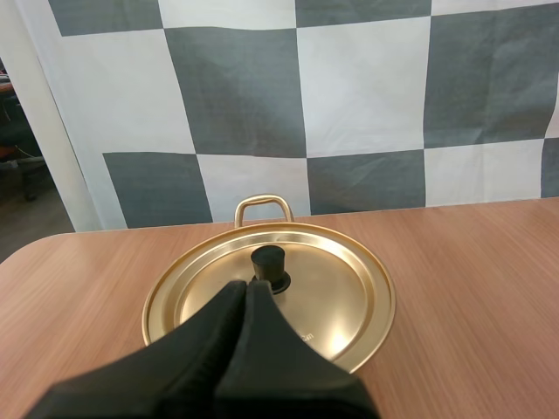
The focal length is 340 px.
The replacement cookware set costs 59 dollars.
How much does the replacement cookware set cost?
59 dollars

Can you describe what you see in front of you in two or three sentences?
A gold-coloured lid with a black knob sits on a wood-grain table, with a gold handle behind it. My dark gripper reaches in from the bottom of the view. Behind the table is a checkered grey and white backdrop.

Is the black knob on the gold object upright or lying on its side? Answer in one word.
Upright

Estimate how far from the lens point (208, 189) is.
506 mm

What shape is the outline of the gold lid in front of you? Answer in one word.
Round

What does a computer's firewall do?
A firewall monitors network traffic and blocks connections that its rules do not allow.

Give me the range from the camera to the black knob located at (269, 264).
229 mm

